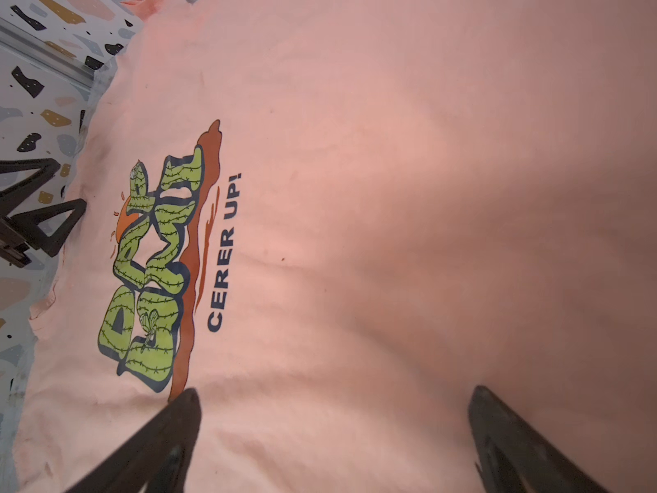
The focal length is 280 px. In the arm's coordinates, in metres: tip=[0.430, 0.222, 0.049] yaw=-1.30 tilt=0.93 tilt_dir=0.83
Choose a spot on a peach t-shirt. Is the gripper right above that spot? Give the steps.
Peach t-shirt: at (408, 201)
Going straight down, the gripper lands at: (373, 387)
Offset right in the image ≈ 0.023 m
Offset up in the image ≈ 0.074 m
Image right, in the arm's axes = (cos(yaw), sin(yaw)) = (cos(-1.30), sin(-1.30)) = (0.267, -0.964)
Image up, in the arm's axes = (-sin(yaw), cos(yaw)) = (0.964, 0.267)
Move = offset right * image right + offset up * image up = 0.023 * (0.267, -0.964) + 0.074 * (0.964, 0.267) = (0.077, -0.002) m
New position = tip + move = (0.430, 0.222) + (0.077, -0.002) = (0.507, 0.220) m
Length of the move = sqrt(0.077^2 + (-0.002)^2) = 0.077 m
Lined up (within 0.02 m)? 0.077 >= 0.02, so no
